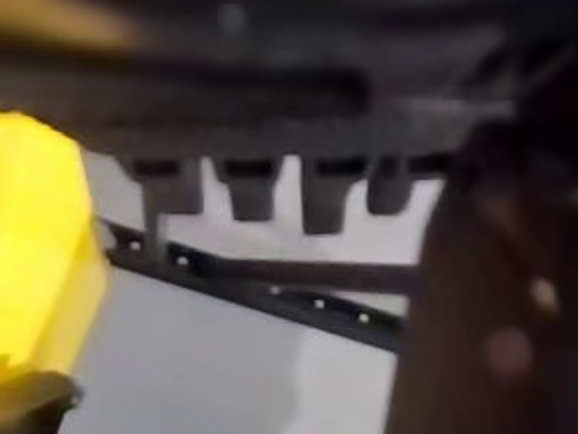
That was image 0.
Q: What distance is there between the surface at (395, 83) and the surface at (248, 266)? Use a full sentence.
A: Measured in 3D, the distance from the surface at (395, 83) to the surface at (248, 266) is 61.9 centimeters.
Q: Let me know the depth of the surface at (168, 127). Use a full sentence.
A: The surface at (168, 127) lies at roughly 6.6 centimeters from the camera.
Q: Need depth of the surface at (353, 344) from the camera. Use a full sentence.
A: In camera coordinates, the surface at (353, 344) has a depth of 71.9 centimeters.
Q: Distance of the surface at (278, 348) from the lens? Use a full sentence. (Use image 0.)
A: The distance between the lens and the surface at (278, 348) is 69.8 centimeters.
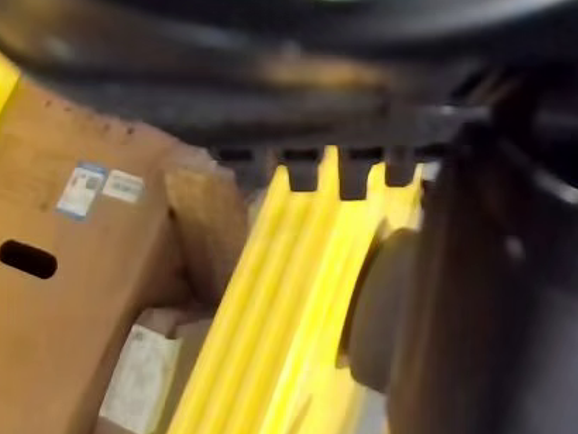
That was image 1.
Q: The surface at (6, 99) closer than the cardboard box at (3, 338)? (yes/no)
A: no
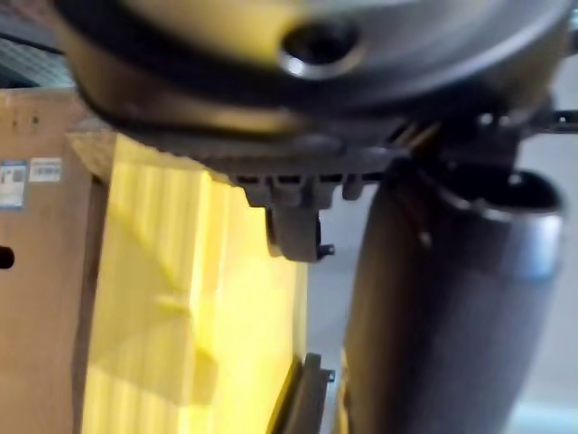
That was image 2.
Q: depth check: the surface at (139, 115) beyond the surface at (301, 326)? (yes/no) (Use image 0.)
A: no
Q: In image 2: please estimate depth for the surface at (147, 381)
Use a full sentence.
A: In camera coordinates, the surface at (147, 381) has a depth of 11.6 centimeters.
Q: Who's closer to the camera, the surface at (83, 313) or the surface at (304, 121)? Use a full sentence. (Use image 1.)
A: Measured from the camera, the closer of the surface at (83, 313) and the surface at (304, 121) is the surface at (304, 121).
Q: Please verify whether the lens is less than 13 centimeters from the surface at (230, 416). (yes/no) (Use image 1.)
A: no
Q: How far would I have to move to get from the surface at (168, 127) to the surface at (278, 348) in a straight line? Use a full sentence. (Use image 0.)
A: Between the surface at (168, 127) and the surface at (278, 348), the distance is 65.4 centimeters.
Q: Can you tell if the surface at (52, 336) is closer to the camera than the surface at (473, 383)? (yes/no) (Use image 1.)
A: no
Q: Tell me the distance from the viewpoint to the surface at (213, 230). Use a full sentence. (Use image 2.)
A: The camera sees the surface at (213, 230) at a depth of 12.9 centimeters.
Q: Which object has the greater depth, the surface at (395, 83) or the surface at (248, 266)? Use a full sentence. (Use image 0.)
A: Between the surface at (395, 83) and the surface at (248, 266), the one lying at greater depth is the surface at (248, 266).
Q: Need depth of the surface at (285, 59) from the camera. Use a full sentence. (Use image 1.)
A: Measured from the camera, the surface at (285, 59) is 4.8 centimeters away.
